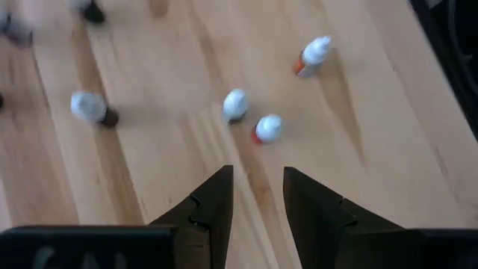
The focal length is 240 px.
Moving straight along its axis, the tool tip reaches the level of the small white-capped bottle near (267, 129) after 67 mm.
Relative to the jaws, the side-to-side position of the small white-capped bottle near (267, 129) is 9 mm to the right.
